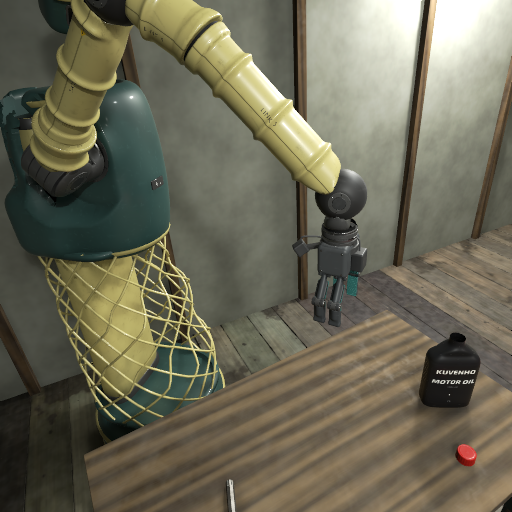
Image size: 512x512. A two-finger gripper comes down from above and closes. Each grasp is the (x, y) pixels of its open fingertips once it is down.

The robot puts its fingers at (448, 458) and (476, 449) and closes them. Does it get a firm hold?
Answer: Yes

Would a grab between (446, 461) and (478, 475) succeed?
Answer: No

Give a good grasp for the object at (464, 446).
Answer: [[450, 449], [481, 465]]

